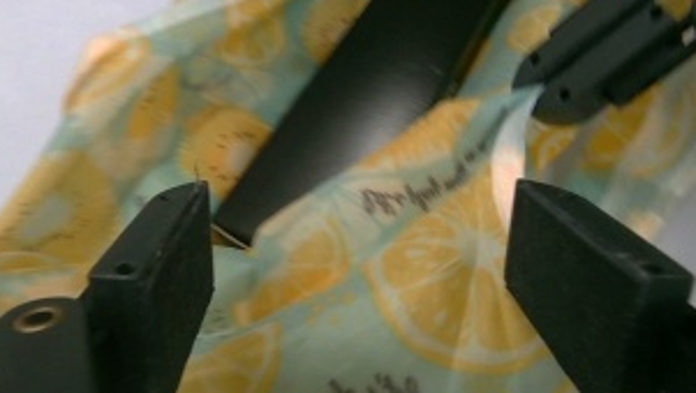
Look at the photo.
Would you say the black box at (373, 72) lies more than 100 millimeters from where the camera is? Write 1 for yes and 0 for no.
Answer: 1
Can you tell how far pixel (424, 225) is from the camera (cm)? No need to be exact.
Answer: It's roughly 12 centimeters from the lens.
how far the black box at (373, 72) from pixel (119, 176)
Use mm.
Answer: Straight line: 100 millimeters.
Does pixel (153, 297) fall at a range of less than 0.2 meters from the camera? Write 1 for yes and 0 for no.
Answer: 1
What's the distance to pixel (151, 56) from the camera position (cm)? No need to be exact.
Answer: About 16 centimeters.
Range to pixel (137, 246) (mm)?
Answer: It's roughly 74 millimeters from the lens.
